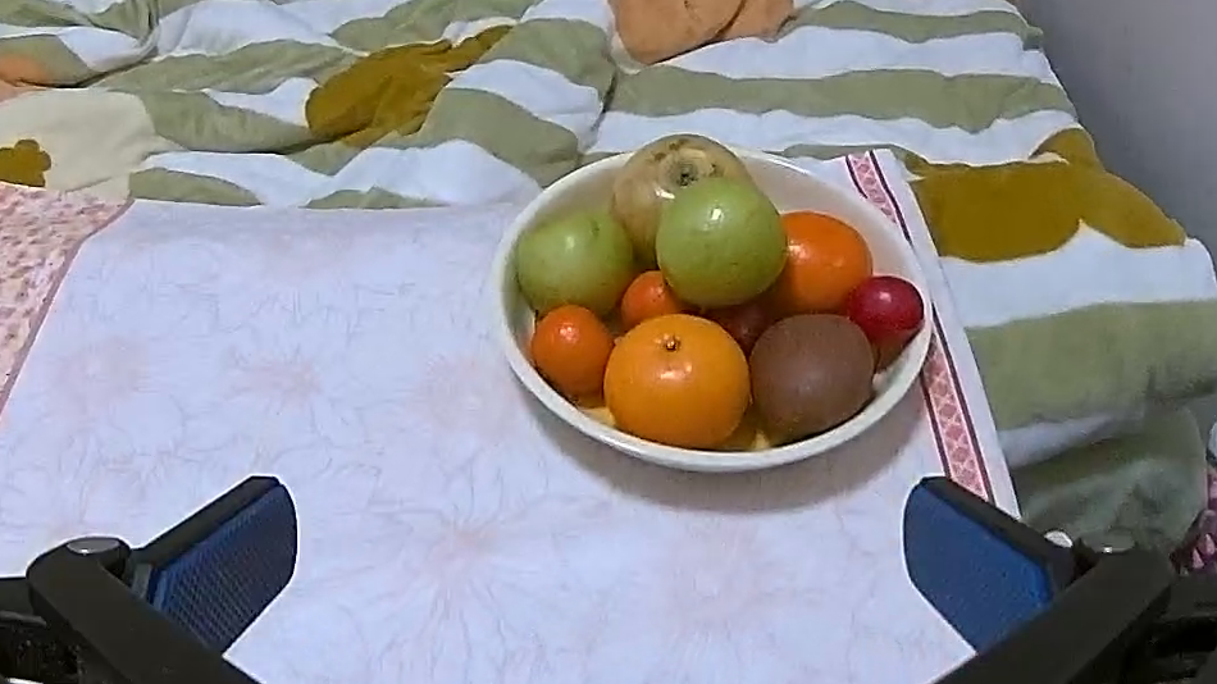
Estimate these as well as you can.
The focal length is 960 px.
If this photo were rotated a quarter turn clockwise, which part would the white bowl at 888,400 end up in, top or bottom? Bottom
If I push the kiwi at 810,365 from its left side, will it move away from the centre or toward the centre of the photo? Away from the centre
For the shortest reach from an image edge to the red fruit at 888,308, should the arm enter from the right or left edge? Right
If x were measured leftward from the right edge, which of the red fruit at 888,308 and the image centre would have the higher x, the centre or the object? The centre
